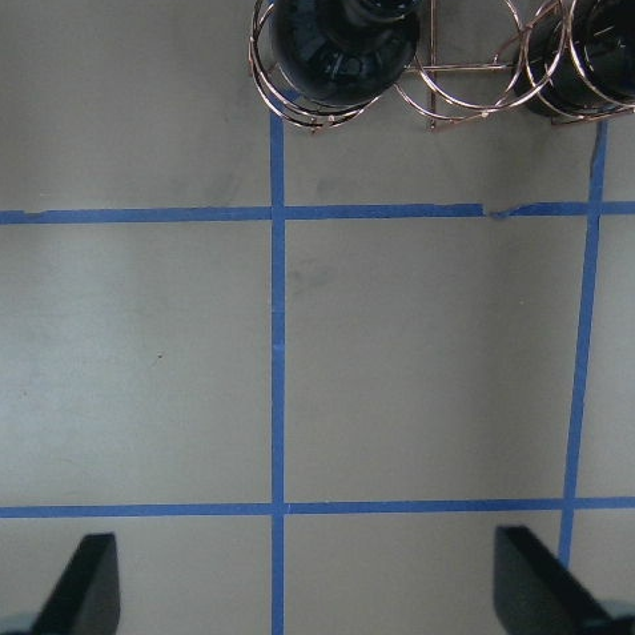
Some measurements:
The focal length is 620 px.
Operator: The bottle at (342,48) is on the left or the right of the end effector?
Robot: Pretty sure it's right.
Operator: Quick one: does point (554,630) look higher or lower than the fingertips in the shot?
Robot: In the shot, point (554,630) appears lower than the fingertips.
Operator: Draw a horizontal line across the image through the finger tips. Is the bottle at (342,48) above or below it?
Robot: In the image, the bottle at (342,48) is above the finger tips.
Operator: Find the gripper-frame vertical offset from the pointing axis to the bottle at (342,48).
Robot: Shift 165 millimeters up.
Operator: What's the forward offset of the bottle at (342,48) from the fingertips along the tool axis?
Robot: Roughly 126 millimeters.
